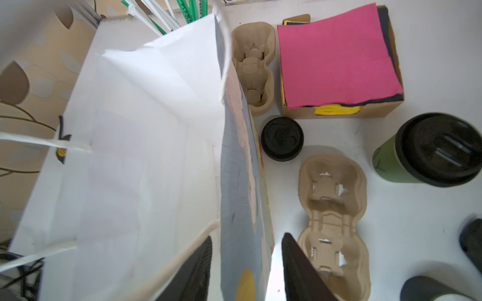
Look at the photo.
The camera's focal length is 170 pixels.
[request] To the gripper's fingertips, which is closer: the napkin box located at (374, 110) or the takeout coffee?
[reply] the takeout coffee
[request] To get the pulp cup carrier to the napkin box located at (374, 110), which way does it have to go in the frame: down or up?
[reply] up
[request] In the photo, is the takeout coffee right or left of the loose black lid?
[reply] right
[request] Is the tool center point of the end effector to the left of the pulp cup carrier? Yes or no?
[reply] yes
[request] So to get the takeout coffee to the pulp cup carrier, are we moving it closer to the camera or farther from the camera?
[reply] farther
